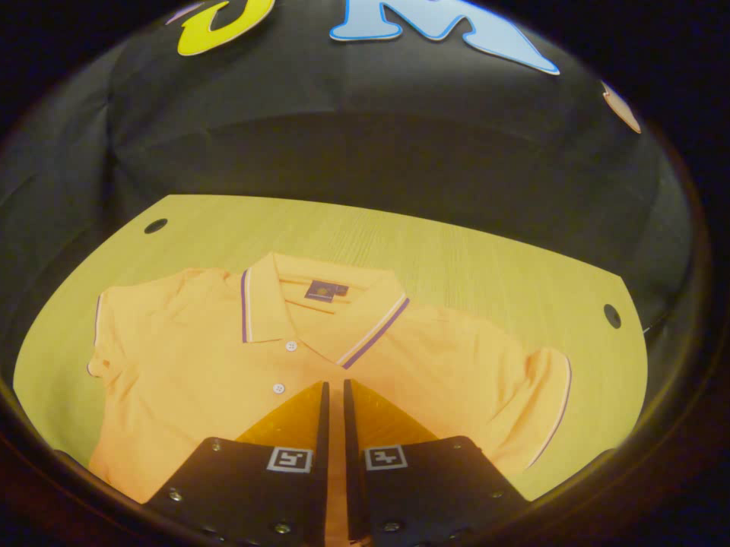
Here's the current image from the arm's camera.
(1) Compared with pixel x=261, y=450, is pixel x=266, y=122 farther from the camera? True or false?
Solution: true
(2) Distance of pixel x=261, y=450 relative to pixel x=369, y=340? Measure in centimetres.
Solution: approx. 13.9 centimetres
(3) Next, the distance between pixel x=266, y=122 and pixel x=166, y=142. Measure in centimetres.
Solution: approx. 29.0 centimetres
(4) From where this photo was taken, how far away is pixel x=166, y=142? Measure in centimetres.
Solution: approx. 33.8 centimetres
(5) What's the depth to pixel x=198, y=428? Measure in centimetres.
Solution: approx. 11.1 centimetres
(6) distance camera pixel x=495, y=418
Measure in centimetres.
Solution: approx. 13.8 centimetres
